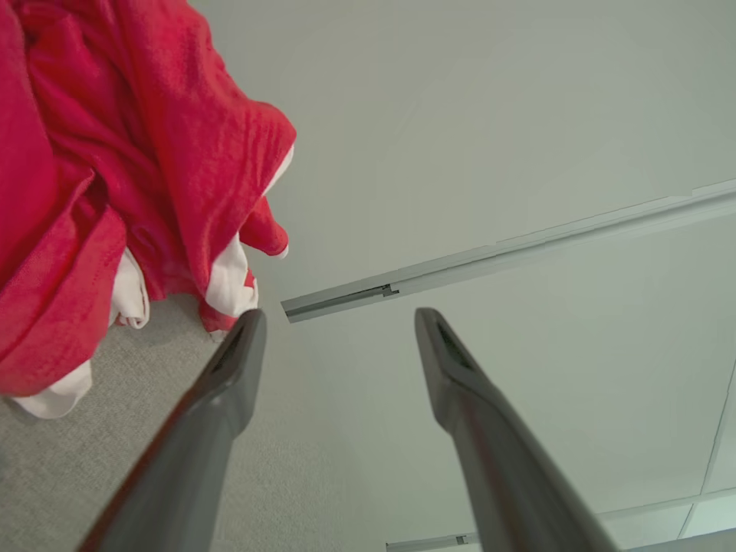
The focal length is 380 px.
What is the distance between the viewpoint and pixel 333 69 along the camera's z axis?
0.562 meters

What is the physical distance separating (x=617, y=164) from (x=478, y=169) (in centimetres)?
21.6

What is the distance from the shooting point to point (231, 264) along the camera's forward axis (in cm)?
17.7

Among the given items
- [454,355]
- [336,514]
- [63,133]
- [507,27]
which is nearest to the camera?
[454,355]

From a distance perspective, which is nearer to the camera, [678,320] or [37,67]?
[37,67]

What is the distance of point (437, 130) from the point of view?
607 mm

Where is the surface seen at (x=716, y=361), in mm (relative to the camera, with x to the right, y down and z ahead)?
(706, 174, 785)

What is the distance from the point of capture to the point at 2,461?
0.124 metres

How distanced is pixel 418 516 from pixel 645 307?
0.909 meters

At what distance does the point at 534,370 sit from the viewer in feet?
2.788

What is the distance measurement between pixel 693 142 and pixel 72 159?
781mm

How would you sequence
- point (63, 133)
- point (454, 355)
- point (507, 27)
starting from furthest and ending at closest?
point (507, 27), point (63, 133), point (454, 355)

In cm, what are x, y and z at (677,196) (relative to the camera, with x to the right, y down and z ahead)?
(50.8, -13.0, 63.4)

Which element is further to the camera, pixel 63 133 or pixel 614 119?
pixel 614 119

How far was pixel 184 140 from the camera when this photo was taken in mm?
143

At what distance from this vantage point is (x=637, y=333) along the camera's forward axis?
767mm

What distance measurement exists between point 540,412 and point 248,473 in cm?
81.8

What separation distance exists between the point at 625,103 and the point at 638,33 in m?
0.094

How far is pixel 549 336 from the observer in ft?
2.620

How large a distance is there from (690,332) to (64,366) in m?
0.967

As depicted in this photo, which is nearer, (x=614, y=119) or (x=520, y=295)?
(x=614, y=119)

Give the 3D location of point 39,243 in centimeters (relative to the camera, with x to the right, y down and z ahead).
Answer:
(-10.0, -1.0, 10.8)

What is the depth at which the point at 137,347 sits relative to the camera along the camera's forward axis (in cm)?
19.8
